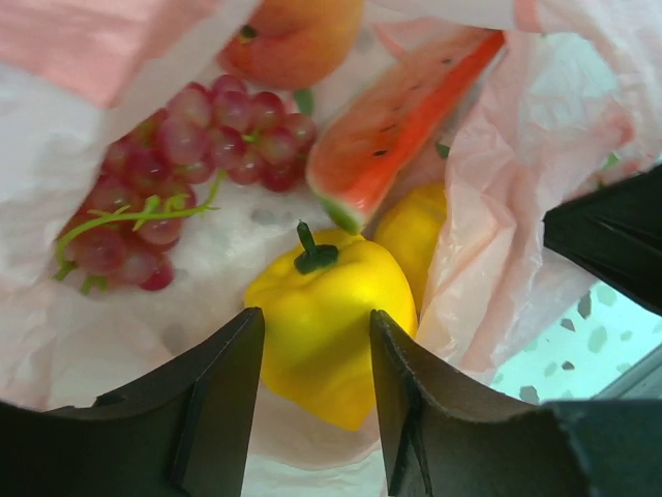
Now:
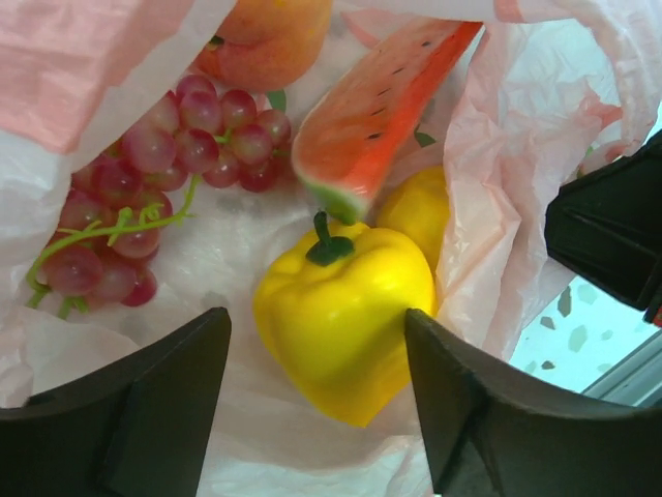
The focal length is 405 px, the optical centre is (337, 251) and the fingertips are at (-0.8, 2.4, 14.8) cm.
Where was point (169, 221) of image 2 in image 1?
[192, 212]
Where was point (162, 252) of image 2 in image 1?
[183, 242]
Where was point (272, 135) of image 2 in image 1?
[297, 138]
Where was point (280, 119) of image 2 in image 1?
[306, 123]
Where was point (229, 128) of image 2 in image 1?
[256, 129]
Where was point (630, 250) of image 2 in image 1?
[654, 260]
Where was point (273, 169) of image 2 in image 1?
[294, 171]
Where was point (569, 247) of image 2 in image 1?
[592, 253]
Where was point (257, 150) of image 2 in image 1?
[281, 151]
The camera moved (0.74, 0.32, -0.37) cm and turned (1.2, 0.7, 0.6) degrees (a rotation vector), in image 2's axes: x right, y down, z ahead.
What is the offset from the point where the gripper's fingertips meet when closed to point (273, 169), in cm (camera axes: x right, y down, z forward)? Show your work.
Same point in image 1: (294, 171)
Lens distortion: small
Without the rotation = (294, 171) rotated by (-1.2, -0.7, -0.6) degrees = (288, 180)
Disparity in x = 288 - 273 = 15 px
Pixels from centre = 288 - 337 = -49 px
Depth = (focal length * move right - pixels from centre * move ahead) / disparity = (405 * 0.74 - (-49) * (-0.37)) / 15 = (299.7 - 18.13) / 15 = 281.57 / 15 = 18.8 cm
Right of the camera = (x - centre x) * depth / focal length = (273 - 337) * 18.8 / 405 = -3.0 cm
Down from the camera = (y - centre y) * depth / focal length = (169 - 251) * 18.8 / 405 = -3.8 cm
Offset = (right, down, depth) - fingertips = (-3.0, -3.8, 18.8) - (-0.8, 2.4, 14.8) = (-2.2, -6.2, 4.0) cm
Between the fingers? no
